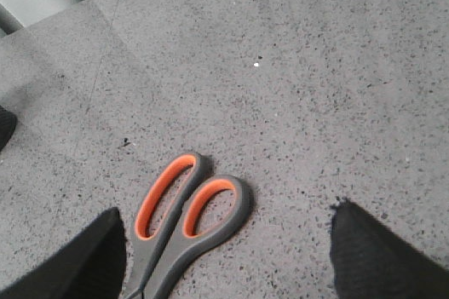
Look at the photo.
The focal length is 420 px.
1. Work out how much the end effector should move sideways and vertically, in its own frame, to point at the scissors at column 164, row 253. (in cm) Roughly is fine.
Left: 4 centimetres, down: 9 centimetres.
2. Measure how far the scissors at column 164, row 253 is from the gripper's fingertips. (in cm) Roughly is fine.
15 centimetres.
